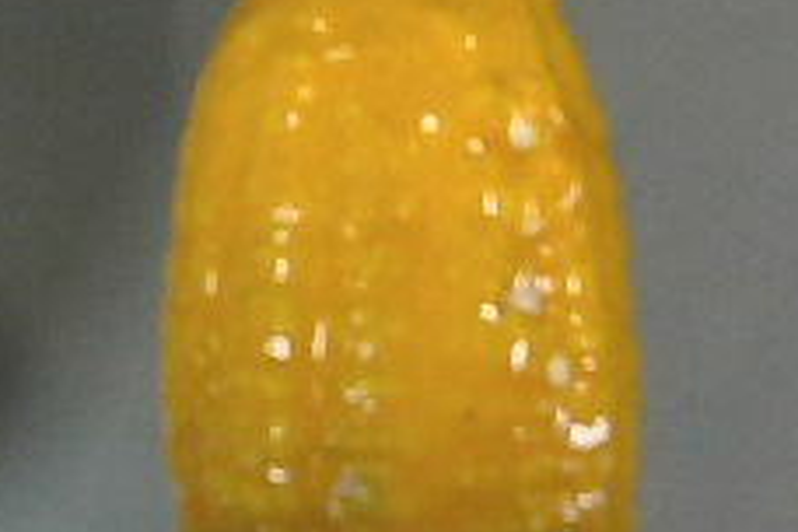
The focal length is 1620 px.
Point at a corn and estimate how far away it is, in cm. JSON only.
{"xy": [404, 411], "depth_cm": 12.5}
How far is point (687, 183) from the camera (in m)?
0.382
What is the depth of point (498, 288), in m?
0.127
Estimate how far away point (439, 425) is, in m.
0.125
